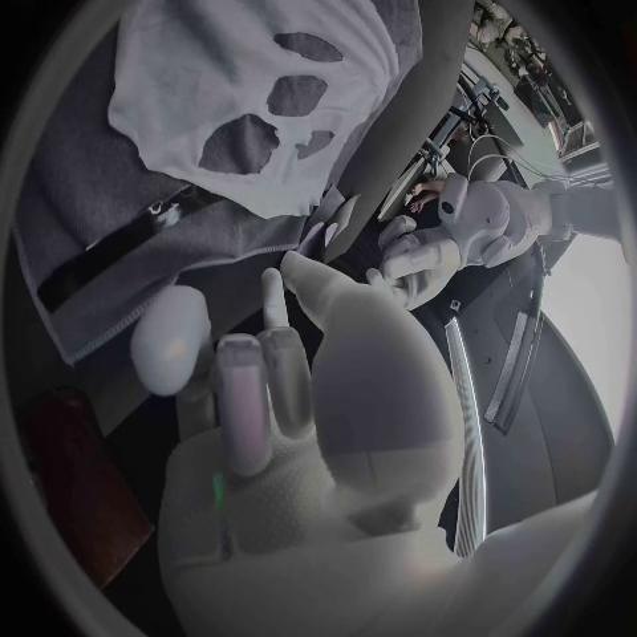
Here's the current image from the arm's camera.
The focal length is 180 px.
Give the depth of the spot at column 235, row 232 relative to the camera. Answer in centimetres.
The depth is 14.5 centimetres.
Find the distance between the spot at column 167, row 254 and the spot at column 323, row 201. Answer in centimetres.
~20.5 centimetres
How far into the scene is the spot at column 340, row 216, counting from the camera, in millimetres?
About 346 millimetres.
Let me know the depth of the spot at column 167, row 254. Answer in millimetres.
Maybe 93 millimetres.
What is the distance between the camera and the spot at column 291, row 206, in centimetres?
I'd estimate 17.6 centimetres.
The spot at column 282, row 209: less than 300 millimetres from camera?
yes
